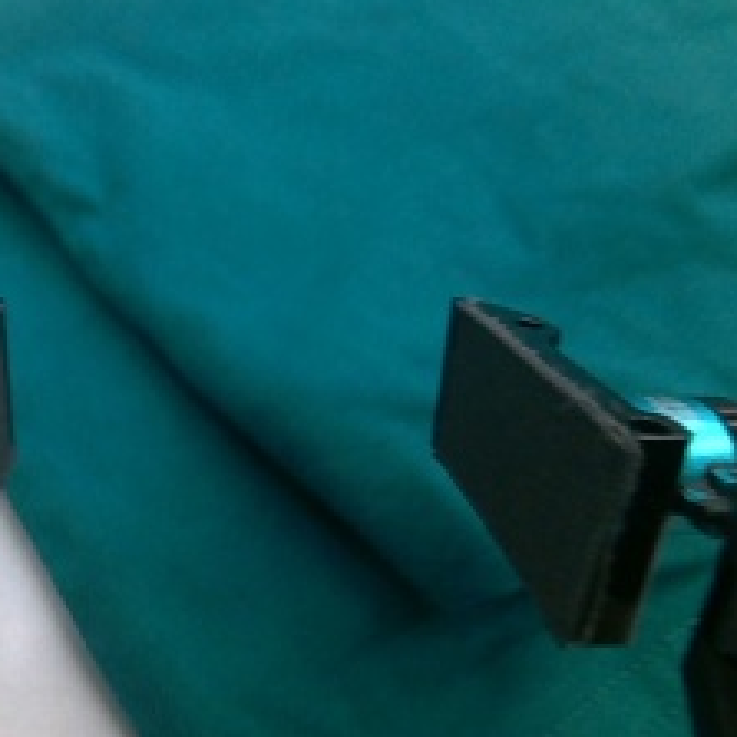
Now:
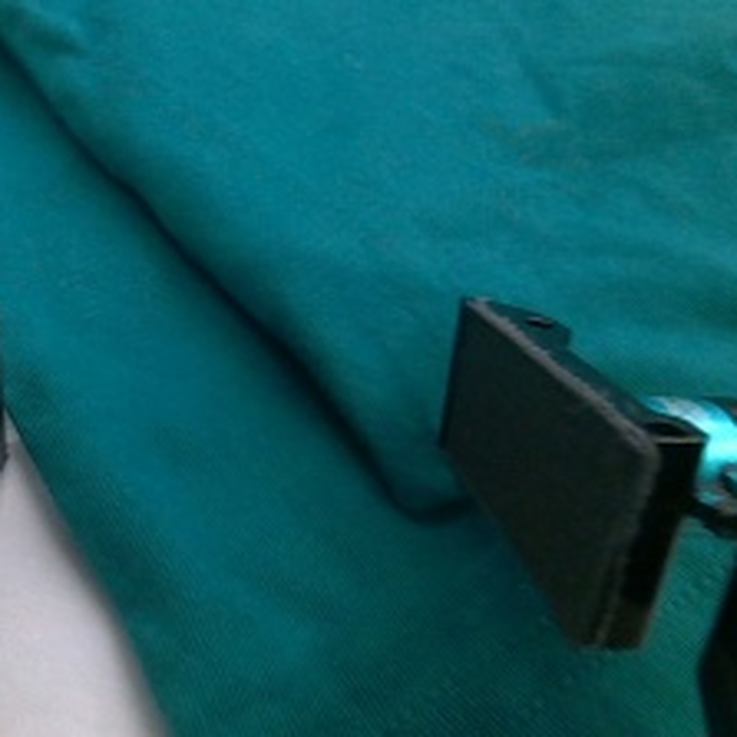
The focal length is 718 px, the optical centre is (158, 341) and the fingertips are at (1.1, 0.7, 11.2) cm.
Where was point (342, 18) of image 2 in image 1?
[332, 166]
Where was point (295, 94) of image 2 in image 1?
[291, 244]
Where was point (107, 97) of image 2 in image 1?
[124, 254]
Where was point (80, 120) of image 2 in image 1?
[101, 277]
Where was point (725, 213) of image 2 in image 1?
[690, 341]
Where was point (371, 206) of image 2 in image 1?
[365, 344]
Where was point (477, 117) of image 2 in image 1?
[458, 257]
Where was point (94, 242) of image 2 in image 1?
[114, 392]
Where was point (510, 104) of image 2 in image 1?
[488, 243]
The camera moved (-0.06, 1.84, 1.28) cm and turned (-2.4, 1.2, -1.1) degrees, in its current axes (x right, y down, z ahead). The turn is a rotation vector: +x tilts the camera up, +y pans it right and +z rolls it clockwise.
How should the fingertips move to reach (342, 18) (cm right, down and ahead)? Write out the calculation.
Same point in image 1: (332, 166)
Lens distortion: small
With the camera's turn undone = (332, 166) rotated by (2.4, -1.2, 1.1) degrees = (322, 138)
Shift in y = 138 − 18 = 120 px
Pixels from centre = 138 − 341 = -203 px
Depth = (focal length × move down − pixels from centre × move ahead) ÷ shift = (718 × 1.84 − (-203) × 1.28) ÷ 120 = (1321.12 − (-259.84)) ÷ 120 = 1580.96 ÷ 120 = 13.2 cm
Right of the camera = (x − centre x) × depth ÷ focal length = (342 − 158) × 13.2 ÷ 718 = 3.4 cm
Down from the camera = (y − centre y) × depth ÷ focal length = (18 − 341) × 13.2 ÷ 718 = -5.9 cm
From the fingertips = (right, down, depth) − fingertips = (3.4, -5.9, 13.2) − (1.1, 0.7, 11.2) = (2.3, -6.6, 2.0) cm
Between the fingers? no
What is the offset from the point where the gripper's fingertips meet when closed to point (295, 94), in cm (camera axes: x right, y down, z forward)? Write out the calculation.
Same point in image 1: (291, 244)
Lens distortion: small
With the camera's turn undone = (291, 244) rotated by (2.4, -1.2, 1.1) degrees = (278, 216)
Shift in y = 216 − 94 = 122 px
Pixels from centre = 216 − 341 = -125 px
Depth = (focal length × move down − pixels from centre × move ahead) ÷ shift = (718 × 1.84 − (-125) × 1.28) ÷ 122 = (1321.12 − (-160)) ÷ 122 = 1481.12 ÷ 122 = 12.1 cm
Right of the camera = (x − centre x) × depth ÷ focal length = (295 − 158) × 12.1 ÷ 718 = 2.3 cm
Down from the camera = (y − centre y) × depth ÷ focal length = (94 − 341) × 12.1 ÷ 718 = -4.2 cm
From the fingertips = (right, down, depth) − fingertips = (2.3, -4.2, 12.1) − (1.1, 0.7, 11.2) = (1.2, -4.9, 0.9) cm
Between the fingers? no
